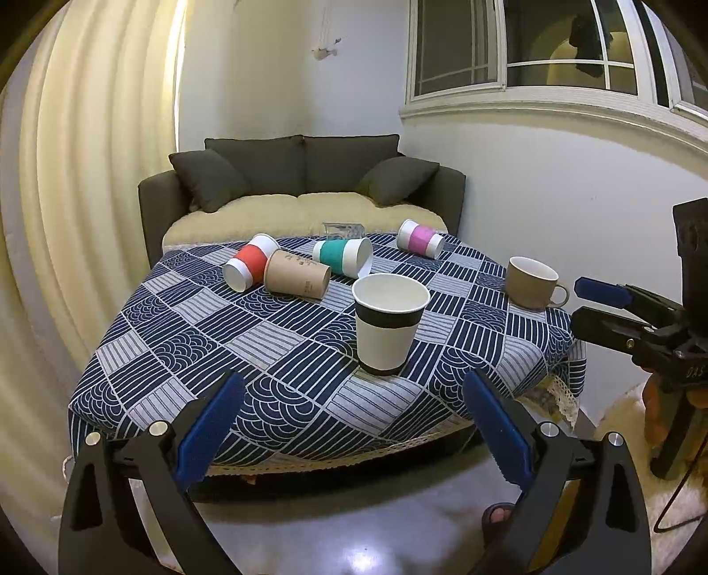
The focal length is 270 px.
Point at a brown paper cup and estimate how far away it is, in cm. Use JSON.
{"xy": [291, 274], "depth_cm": 38.6}
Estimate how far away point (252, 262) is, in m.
0.408
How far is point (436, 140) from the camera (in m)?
1.183
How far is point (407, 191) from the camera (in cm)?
111.6
